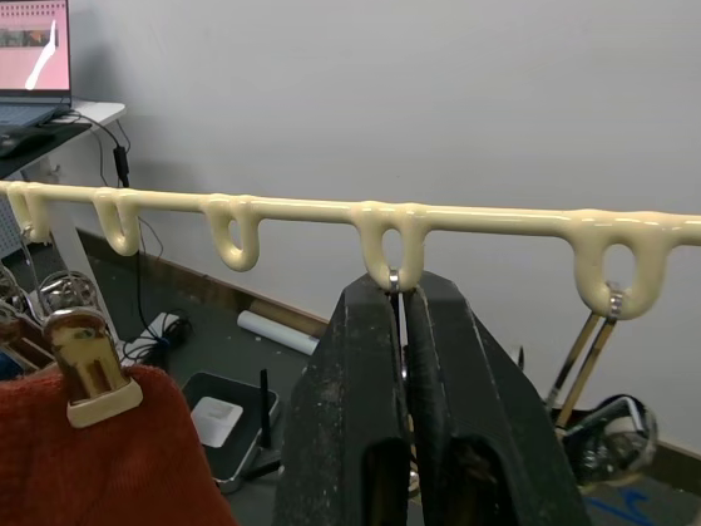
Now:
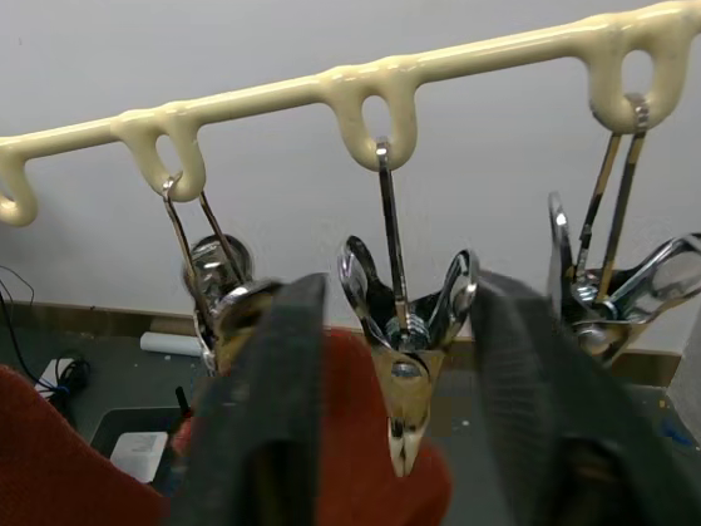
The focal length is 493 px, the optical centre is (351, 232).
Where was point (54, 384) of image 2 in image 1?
[159, 335]
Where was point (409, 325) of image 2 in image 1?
moved
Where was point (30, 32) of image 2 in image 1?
[217, 26]
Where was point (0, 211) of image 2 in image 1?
moved
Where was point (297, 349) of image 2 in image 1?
on the gripper
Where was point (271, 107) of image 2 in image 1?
moved
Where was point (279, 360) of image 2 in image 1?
on the gripper
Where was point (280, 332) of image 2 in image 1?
on the gripper
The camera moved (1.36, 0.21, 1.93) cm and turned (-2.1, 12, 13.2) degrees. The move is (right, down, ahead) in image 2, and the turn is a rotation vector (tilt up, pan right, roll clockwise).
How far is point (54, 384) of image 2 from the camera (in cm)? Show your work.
In image 1: (159, 335)
Lens distortion: small
Corrected for the turn = (159, 335) rotated by (2.1, -12, -13.2) degrees = (62, 384)
Disparity in x = 62 − 54 = 8 px, too small to triangulate
Depth ≈ 109.7 cm
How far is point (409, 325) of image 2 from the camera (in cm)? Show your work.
In image 1: it moved, so can't triangulate
Depth ≈ 11.0 cm
